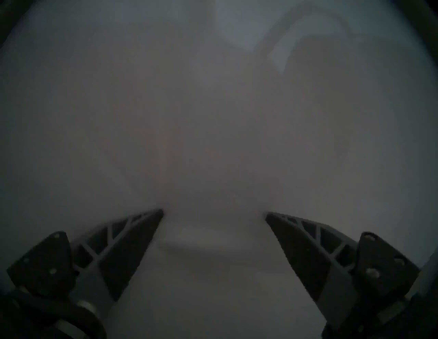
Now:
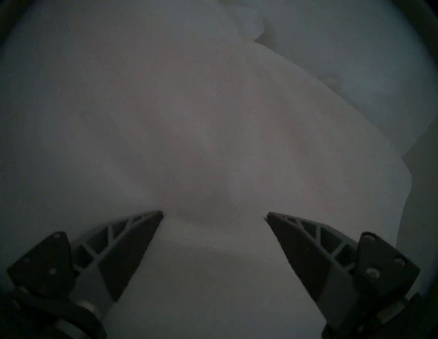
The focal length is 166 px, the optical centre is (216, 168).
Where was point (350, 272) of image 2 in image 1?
on the gripper
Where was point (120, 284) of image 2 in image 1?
on the gripper
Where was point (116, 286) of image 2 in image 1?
on the gripper
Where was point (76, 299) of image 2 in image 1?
on the gripper
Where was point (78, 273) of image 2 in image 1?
on the gripper
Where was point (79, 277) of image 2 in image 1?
on the gripper
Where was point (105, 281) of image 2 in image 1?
on the gripper
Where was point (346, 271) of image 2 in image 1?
on the gripper
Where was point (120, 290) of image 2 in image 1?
on the gripper
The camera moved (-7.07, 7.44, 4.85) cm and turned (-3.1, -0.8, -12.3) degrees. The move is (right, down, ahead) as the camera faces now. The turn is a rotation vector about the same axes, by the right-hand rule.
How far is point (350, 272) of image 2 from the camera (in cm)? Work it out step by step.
Match in image 1: it moves with the camera, so can't triangulate
Estimated depth ≈ 5.1 cm
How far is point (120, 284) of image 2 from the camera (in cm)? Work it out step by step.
Match in image 1: it moves with the camera, so can't triangulate
Estimated depth ≈ 6.8 cm
